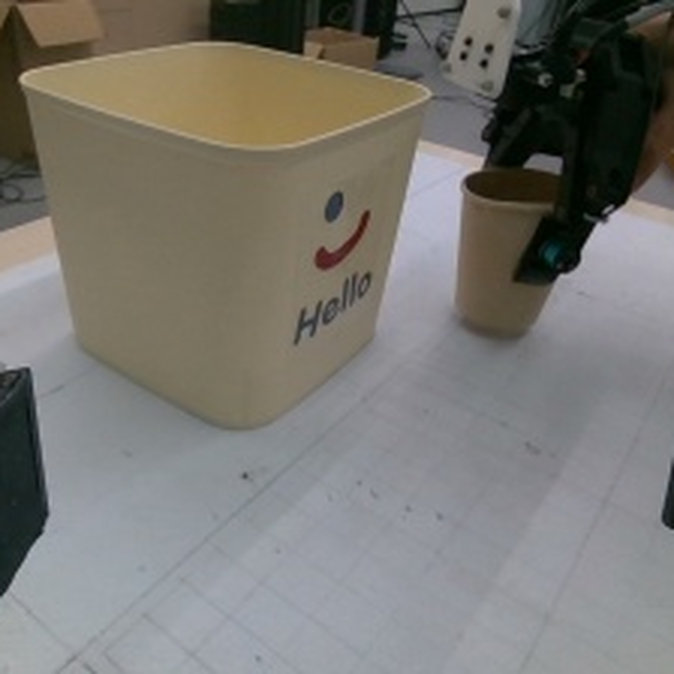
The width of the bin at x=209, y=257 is 177 millimeters.
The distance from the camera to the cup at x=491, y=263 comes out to 389 millimeters.
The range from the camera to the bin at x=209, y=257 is 275 millimeters.
